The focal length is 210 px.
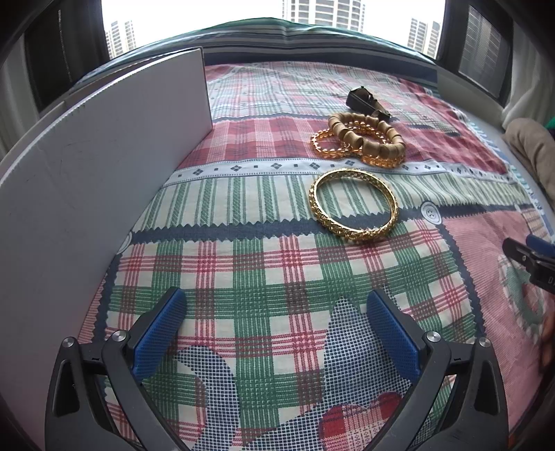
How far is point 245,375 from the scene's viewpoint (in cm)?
8.3

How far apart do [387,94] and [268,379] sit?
488 mm

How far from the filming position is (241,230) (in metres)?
0.133

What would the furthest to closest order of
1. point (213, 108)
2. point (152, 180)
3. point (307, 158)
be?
point (213, 108) > point (307, 158) > point (152, 180)

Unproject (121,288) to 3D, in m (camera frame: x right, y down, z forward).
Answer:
(-0.096, 0.036, 0.105)

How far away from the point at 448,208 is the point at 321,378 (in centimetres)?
16.9

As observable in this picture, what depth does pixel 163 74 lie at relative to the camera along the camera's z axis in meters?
0.113

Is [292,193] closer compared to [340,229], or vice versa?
[340,229]

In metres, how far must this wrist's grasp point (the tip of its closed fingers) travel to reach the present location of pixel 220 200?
0.070

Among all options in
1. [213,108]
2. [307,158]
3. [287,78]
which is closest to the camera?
[307,158]

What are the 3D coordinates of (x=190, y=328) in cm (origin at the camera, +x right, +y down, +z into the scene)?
(-4.4, 5.1, 9.6)

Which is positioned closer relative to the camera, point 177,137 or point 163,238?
point 163,238

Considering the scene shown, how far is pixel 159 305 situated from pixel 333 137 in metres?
0.209

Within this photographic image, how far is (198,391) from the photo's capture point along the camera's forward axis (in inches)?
3.02

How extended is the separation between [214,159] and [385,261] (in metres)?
0.156

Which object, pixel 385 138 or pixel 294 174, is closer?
pixel 294 174

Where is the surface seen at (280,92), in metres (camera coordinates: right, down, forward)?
(0.008, -0.214, 0.285)

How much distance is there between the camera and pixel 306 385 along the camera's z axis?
80mm

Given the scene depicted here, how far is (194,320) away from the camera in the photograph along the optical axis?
9.9cm

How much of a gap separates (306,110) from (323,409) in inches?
11.56

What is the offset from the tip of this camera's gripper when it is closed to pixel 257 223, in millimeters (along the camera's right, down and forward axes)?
(-12, -39, 6)

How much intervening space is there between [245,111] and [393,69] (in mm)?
521

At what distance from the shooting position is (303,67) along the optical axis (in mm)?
387

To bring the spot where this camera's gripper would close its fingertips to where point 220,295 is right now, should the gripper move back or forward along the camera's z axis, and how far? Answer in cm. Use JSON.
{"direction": "back", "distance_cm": 2.2}

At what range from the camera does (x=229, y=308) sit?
10.4cm

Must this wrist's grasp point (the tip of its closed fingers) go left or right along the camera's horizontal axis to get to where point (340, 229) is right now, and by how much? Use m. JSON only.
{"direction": "right", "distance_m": 0.041}

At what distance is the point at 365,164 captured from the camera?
0.173 metres
